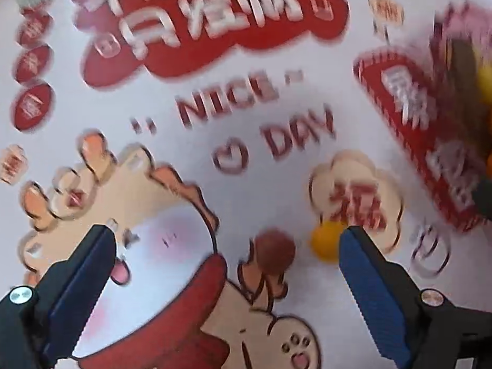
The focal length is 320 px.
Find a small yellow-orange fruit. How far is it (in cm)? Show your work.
Position in the image: (324, 241)
Endpoints: (320, 261), (332, 220)
Apparent size = √((332 − 320)² + (261 − 220)²) = 43 px
Actual size ≈ 3.0 cm
Depth = focal length × actual size / apparent size = 320 × 3.0 / 43 = 22.3 cm
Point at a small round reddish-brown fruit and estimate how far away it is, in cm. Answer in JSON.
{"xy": [274, 251], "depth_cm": 23.1}
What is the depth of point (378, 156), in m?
0.264
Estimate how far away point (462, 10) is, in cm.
26.3
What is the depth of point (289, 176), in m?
0.258
